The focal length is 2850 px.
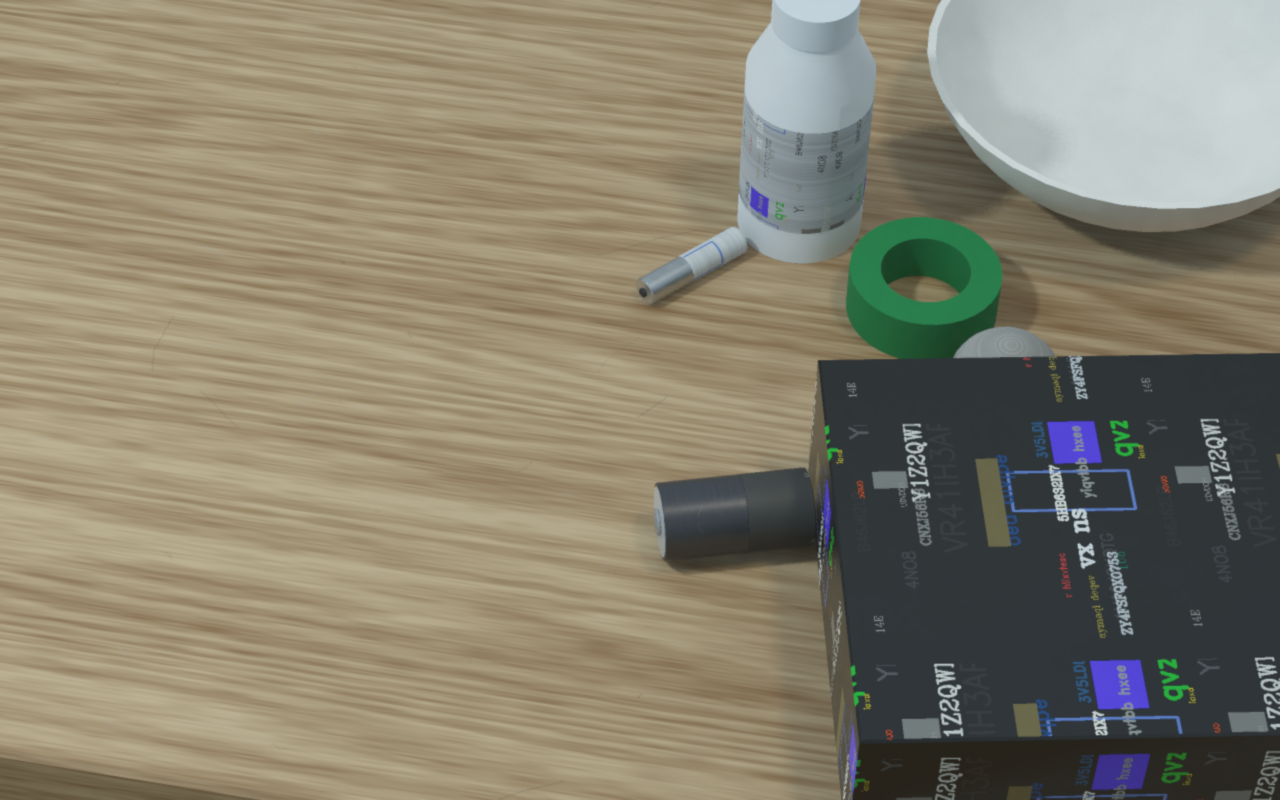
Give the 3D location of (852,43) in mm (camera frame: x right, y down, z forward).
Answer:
(73, -123, 982)

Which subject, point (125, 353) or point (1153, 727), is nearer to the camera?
point (1153, 727)

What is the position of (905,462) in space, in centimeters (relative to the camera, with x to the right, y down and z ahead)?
(8.4, 2.0, 89.9)

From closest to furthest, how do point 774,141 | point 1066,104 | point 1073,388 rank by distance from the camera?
1. point 1073,388
2. point 774,141
3. point 1066,104

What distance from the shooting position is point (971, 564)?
0.871 metres

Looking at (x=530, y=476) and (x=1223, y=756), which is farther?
(x=530, y=476)

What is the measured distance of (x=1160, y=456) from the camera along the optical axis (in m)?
0.903

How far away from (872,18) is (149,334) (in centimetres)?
32.0

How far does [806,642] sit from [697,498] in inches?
2.30

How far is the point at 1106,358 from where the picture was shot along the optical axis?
3.055 ft

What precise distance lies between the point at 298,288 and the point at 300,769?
21.0 centimetres

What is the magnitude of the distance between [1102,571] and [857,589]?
0.076 m

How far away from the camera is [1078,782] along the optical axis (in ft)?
2.771

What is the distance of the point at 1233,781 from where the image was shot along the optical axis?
84.7cm

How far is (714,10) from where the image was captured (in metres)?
1.135

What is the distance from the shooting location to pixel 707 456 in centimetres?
97.4

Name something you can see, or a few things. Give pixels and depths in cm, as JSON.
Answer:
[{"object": "bottle", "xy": [806, 131], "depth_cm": 99.1}]

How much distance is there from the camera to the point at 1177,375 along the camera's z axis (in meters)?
0.927
